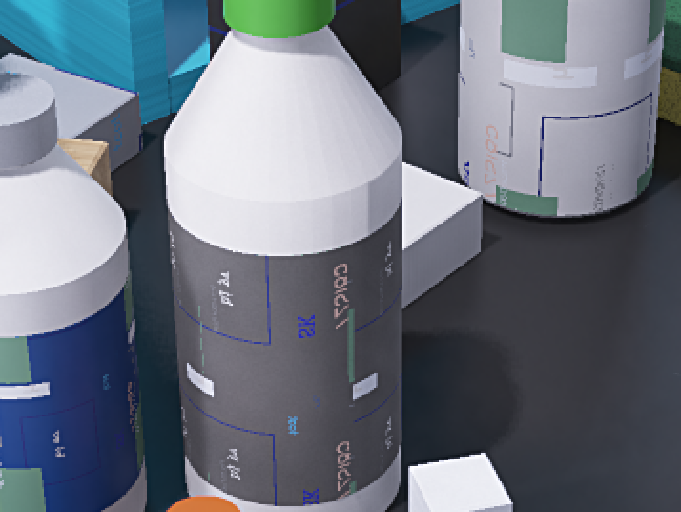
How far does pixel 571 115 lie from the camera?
0.721 m

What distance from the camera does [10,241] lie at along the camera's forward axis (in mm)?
540

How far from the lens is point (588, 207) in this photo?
2.437 feet

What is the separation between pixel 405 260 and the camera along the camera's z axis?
692 millimetres

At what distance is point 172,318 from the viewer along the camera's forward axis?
70.0 centimetres

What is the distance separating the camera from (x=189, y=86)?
0.823 m

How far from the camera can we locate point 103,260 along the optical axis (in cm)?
55.3

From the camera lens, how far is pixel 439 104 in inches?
32.52

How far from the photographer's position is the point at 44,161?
21.50 inches
